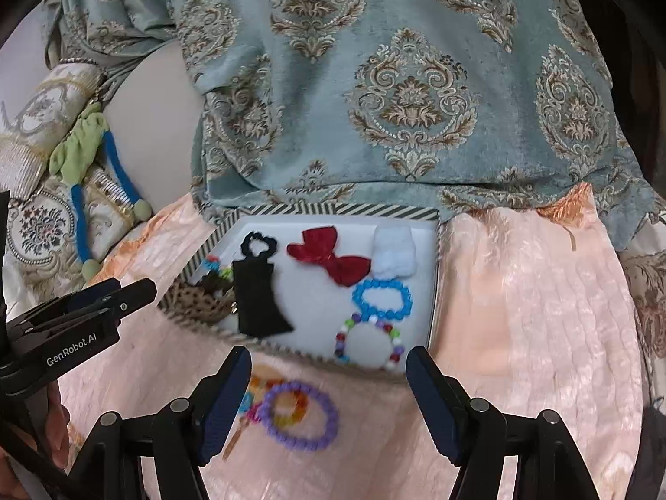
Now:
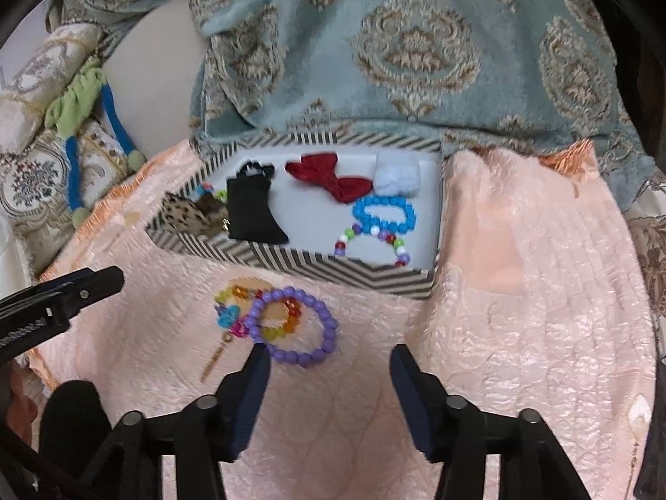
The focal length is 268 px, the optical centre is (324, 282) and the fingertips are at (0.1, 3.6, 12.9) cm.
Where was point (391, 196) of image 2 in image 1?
[388, 280]
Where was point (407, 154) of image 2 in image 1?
[404, 233]
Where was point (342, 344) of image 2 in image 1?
[342, 433]
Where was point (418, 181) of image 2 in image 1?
[414, 264]
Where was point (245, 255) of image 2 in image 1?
[254, 347]
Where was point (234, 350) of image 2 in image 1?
[250, 432]
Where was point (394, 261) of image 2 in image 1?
[389, 354]
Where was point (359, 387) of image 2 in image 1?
[356, 469]
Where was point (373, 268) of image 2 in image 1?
[368, 372]
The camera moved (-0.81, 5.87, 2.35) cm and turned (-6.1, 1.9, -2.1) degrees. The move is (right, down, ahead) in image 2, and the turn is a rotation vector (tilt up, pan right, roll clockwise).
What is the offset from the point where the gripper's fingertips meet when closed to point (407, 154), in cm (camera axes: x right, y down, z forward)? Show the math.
Same point in image 1: (404, 233)
Lens distortion: too large to triangulate
Estimated depth ~ 26.5 cm
Right of the camera ~ 9.3 cm
Down from the camera ~ -14.3 cm
Offset = (right, down, depth) - fingertips = (9.3, -14.3, 26.5) - (0.1, 3.6, 12.9) = (9.2, -17.9, 13.6) cm
Between the fingers? no
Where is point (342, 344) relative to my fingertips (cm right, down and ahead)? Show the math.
Same point in image 1: (342, 433)
Lens distortion: too large to triangulate
Estimated depth ~ 18.4 cm
Right of the camera = (x - centre x) * depth / focal length = (342 - 324) * 18.4 / 268 = 1.2 cm
Down from the camera = (y - centre y) * depth / focal length = (344 - 282) * 18.4 / 268 = 4.3 cm
Offset = (right, down, depth) - fingertips = (1.2, 4.3, 18.4) - (0.1, 3.6, 12.9) = (1.1, 0.7, 5.5) cm
Between the fingers? no
